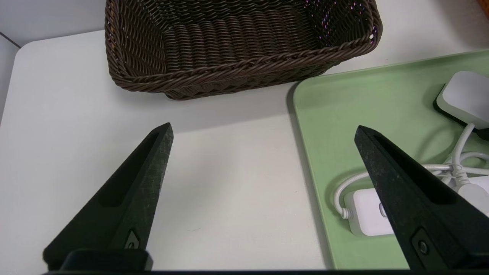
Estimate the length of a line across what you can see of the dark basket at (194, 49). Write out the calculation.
Actual size ≈ 28.4 cm
Edges: (106, 49), (372, 49)
Size in pixels = 372 - 106 = 266 px
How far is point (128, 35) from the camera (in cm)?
29.7
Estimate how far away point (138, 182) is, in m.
0.081
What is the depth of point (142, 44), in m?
0.322
